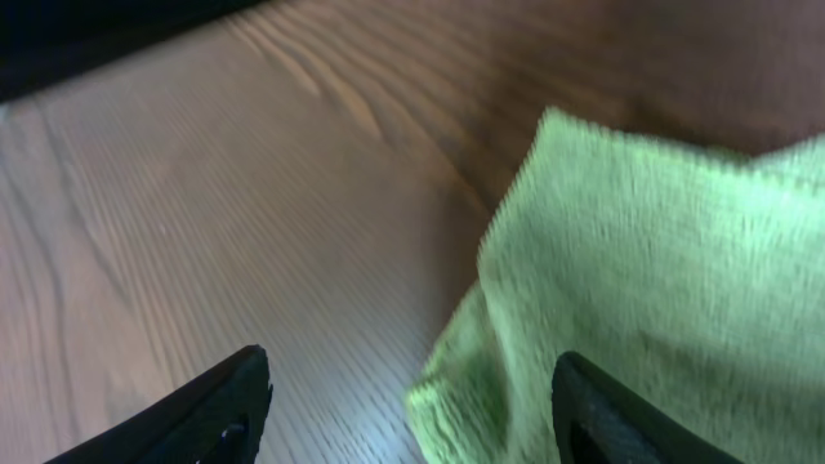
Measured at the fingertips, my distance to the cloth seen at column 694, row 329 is 3 inches.
